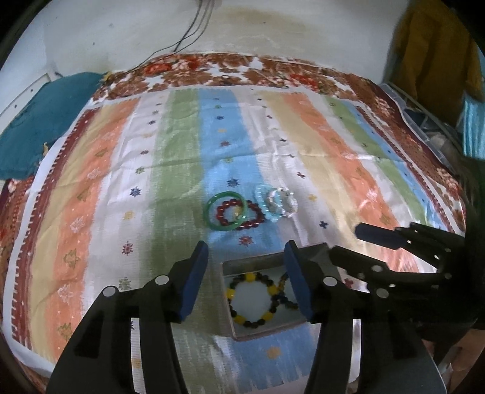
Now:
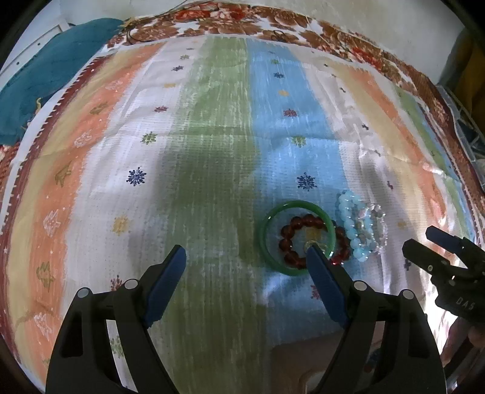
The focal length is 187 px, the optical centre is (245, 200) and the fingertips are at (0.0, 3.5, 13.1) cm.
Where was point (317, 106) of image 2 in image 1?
[245, 134]
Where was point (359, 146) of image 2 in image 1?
[273, 154]
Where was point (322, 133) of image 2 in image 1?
[245, 152]
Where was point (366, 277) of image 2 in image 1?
[282, 233]
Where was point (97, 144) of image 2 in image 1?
[107, 176]
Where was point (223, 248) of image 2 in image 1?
[185, 221]
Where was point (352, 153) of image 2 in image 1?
[267, 160]
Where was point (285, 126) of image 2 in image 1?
[221, 153]
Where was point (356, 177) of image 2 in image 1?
[269, 174]
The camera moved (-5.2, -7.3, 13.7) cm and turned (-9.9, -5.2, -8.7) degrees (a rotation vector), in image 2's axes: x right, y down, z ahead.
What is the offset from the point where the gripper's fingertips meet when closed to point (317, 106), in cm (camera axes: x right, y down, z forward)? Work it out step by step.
Same point in image 1: (245, 134)
Lens distortion: too large to triangulate
Depth by eye ~ 26.2 cm
Right of the camera ~ 11.7 cm
Down from the camera ~ -15.3 cm
Offset = (right, down, depth) - fingertips = (11.7, -15.3, 26.2) - (0.0, 3.5, 13.1) = (11.7, -18.8, 13.1) cm
Is that point where the fingertips would close? no
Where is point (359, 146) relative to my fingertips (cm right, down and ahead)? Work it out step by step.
Same point in image 1: (273, 154)
Lens distortion: too large to triangulate
Depth by eye ~ 23.4 cm
Right of the camera ~ 17.1 cm
Down from the camera ~ -8.1 cm
Offset = (right, down, depth) - fingertips = (17.1, -8.1, 23.4) - (0.0, 3.5, 13.1) = (17.1, -11.6, 10.3) cm
Is that point where the fingertips would close? no
